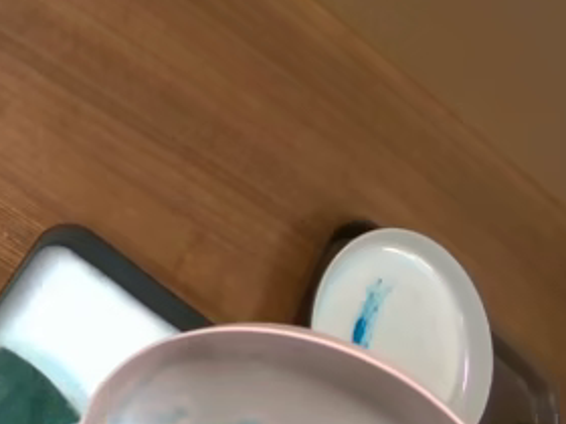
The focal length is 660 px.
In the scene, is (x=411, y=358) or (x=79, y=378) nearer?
(x=79, y=378)

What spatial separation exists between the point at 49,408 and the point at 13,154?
17.0 cm

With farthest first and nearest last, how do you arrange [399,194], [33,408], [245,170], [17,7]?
[399,194] → [245,170] → [17,7] → [33,408]

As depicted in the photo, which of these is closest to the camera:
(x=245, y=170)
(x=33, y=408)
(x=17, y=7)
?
(x=33, y=408)

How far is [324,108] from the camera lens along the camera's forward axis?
1.996 ft

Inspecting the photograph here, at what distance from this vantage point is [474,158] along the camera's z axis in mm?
713

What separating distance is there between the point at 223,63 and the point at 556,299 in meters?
0.424

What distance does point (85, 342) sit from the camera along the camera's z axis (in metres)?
0.402

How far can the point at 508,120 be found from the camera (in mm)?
705

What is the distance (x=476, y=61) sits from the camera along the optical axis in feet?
2.154

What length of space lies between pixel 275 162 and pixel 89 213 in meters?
0.175

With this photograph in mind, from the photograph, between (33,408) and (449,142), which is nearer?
(33,408)

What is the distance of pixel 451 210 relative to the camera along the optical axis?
666 mm

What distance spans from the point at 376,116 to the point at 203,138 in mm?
200

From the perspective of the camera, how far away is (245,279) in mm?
501

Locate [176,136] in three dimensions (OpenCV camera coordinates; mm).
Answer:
(-83, -59, 504)

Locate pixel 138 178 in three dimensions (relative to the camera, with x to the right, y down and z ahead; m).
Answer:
(-0.106, -0.025, 0.473)

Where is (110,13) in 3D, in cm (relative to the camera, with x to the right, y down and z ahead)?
(-13.6, -15.7, 50.4)

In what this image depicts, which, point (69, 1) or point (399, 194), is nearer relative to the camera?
point (69, 1)

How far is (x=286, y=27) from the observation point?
613mm

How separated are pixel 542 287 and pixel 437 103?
21.5 cm

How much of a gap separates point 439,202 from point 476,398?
184mm

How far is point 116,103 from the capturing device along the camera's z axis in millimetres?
482
